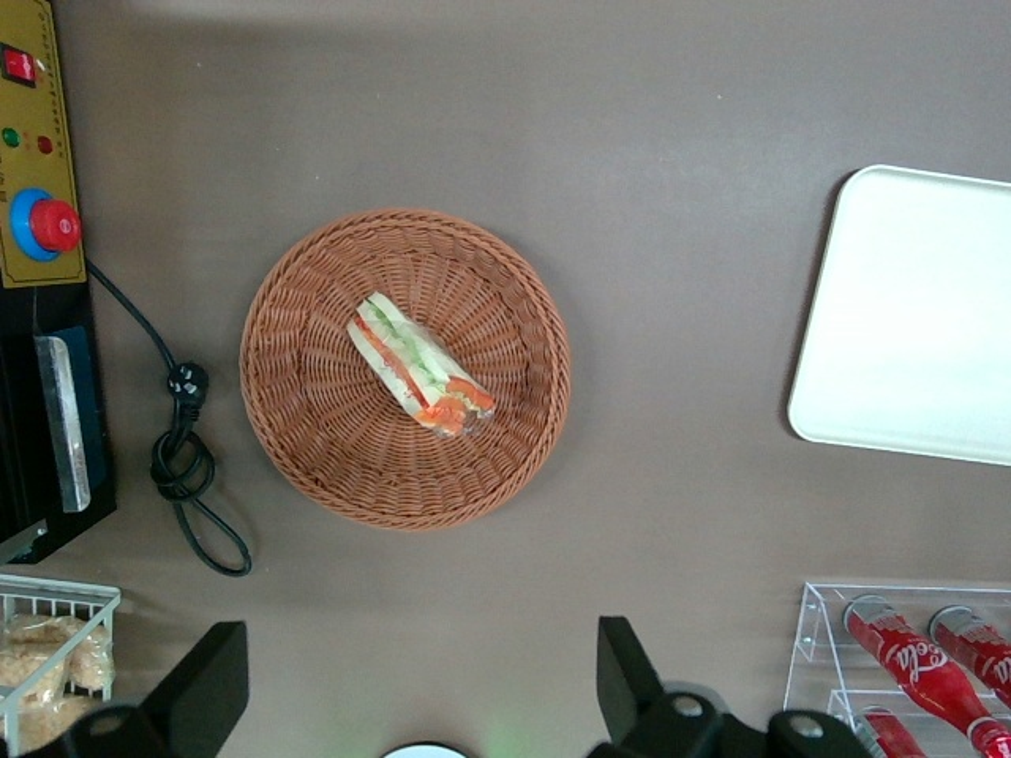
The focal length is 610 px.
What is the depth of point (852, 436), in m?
0.615
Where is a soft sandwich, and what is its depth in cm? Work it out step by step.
Location: (419, 363)
Edges: (391, 393), (439, 346)
Size in the image = √((439 - 391)² + (393 - 346)²) = 67 px
Physical size ≈ 5.5 cm
Depth = focal length · physical size / size in the image = 610 · 5.5 / 67 = 50.1 cm
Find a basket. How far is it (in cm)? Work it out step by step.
Location: (318, 460)
Edges: (240, 370), (569, 370)
Size in the image = 569 - 240 = 329 px
Physical size ≈ 29.4 cm
Depth = focal length · physical size / size in the image = 610 · 29.4 / 329 = 54.5 cm
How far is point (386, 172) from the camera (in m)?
0.563
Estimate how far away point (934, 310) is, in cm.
59.2
